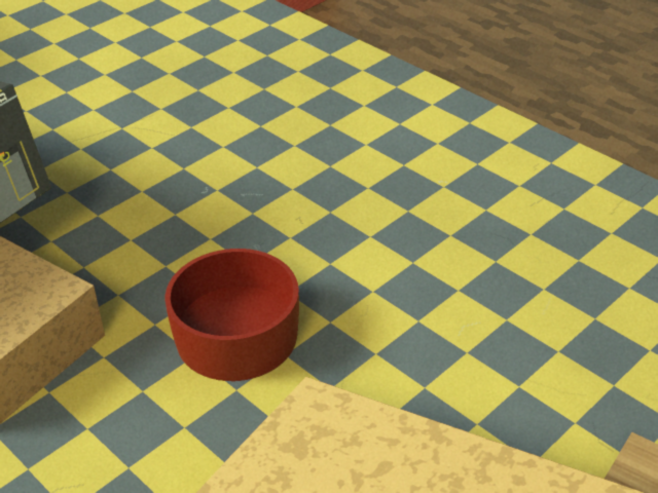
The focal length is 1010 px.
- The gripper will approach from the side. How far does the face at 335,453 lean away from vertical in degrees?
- about 78 deg
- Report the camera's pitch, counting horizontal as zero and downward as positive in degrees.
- about 41 deg
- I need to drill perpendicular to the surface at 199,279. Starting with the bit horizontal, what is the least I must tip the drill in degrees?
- about 3 deg
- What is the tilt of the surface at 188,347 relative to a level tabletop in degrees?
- about 87 deg
